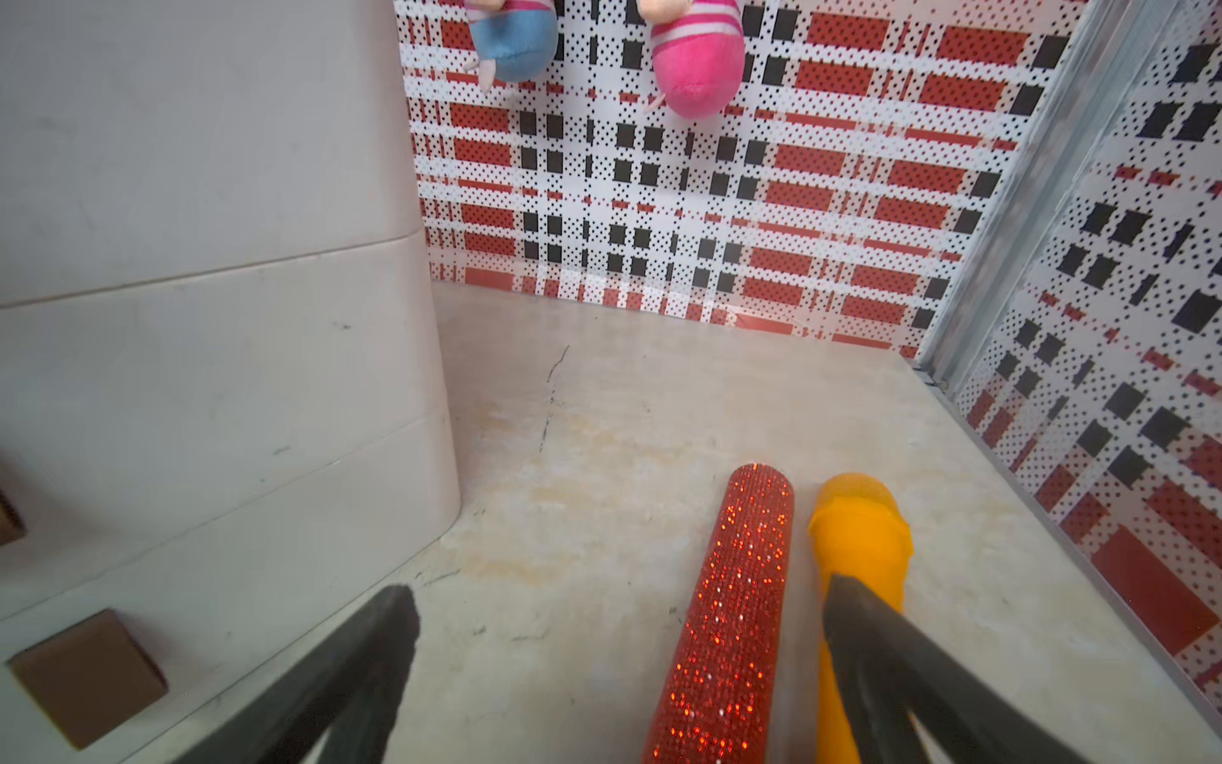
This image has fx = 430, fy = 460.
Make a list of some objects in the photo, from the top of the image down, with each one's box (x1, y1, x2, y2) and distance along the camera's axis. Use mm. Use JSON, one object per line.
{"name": "pink plush doll", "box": [637, 0, 745, 119], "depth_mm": 322}
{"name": "white cabinet", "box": [0, 0, 459, 762], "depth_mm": 138}
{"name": "red glitter stick", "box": [643, 464, 794, 764], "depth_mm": 155}
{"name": "yellow plastic baton", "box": [808, 473, 913, 764], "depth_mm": 218}

